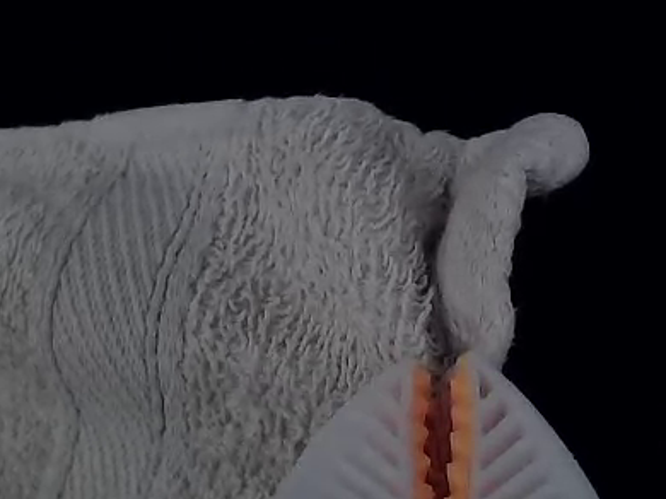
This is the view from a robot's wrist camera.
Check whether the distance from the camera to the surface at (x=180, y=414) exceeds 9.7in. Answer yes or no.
No.

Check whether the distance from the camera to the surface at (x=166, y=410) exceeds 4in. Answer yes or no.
Yes.

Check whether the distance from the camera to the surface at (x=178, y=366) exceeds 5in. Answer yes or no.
Yes.

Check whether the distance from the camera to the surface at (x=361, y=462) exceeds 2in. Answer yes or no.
Yes.

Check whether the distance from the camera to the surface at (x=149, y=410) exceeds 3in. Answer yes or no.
Yes.

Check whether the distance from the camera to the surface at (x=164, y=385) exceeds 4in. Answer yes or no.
Yes.

